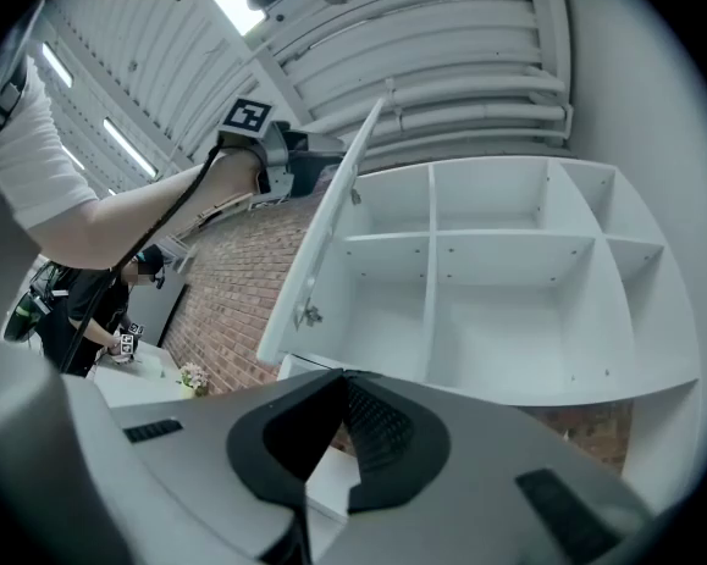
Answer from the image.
I want to know how far point (470, 249) is from the bare shelves @ (500, 286). Use a full sentence.
The real-world distance between point (470, 249) and the bare shelves @ (500, 286) is approximately 218 millimetres.

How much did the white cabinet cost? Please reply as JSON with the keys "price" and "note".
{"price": null, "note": "The photo can't show what the cabinet cost."}

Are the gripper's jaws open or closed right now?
The gripper's jaws look partly open, with a gap between them.

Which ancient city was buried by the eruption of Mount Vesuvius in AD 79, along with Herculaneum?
Pompeii

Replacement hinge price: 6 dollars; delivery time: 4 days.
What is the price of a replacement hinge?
6 dollars

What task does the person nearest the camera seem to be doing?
Opening or closing a cabinet door

Which of point (242, 364) and the bare shelves @ (500, 286) is the camera farther from? Use a full sentence.
Checking point (242, 364) against the bare shelves @ (500, 286), the farther from the camera turns out to be point (242, 364).

